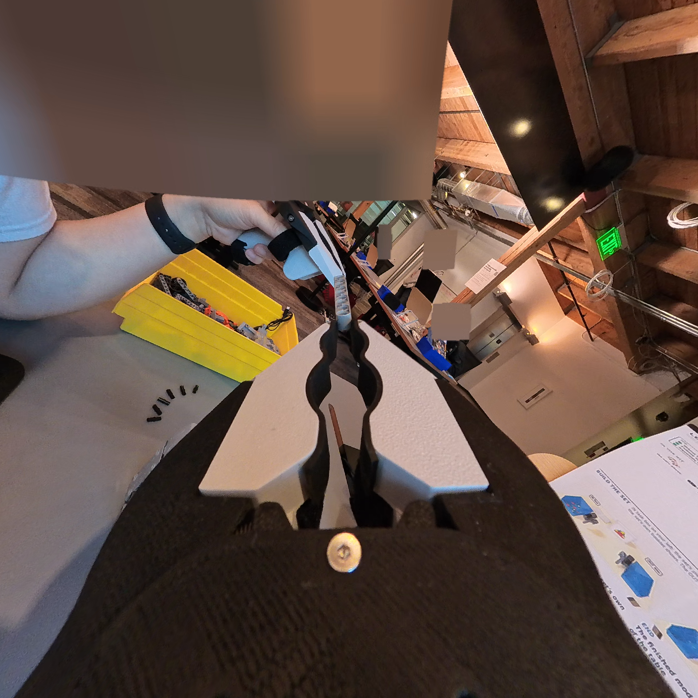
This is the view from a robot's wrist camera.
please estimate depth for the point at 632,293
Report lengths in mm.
Approximately 4230 millimeters
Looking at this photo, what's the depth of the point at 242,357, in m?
Approximately 0.521 meters
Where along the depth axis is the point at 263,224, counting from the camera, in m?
Approximately 0.322 meters
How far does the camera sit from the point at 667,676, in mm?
Approximately 284 millimeters
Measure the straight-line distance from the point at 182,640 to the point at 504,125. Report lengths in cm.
Approximately 340.4 centimeters
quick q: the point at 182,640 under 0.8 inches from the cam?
No
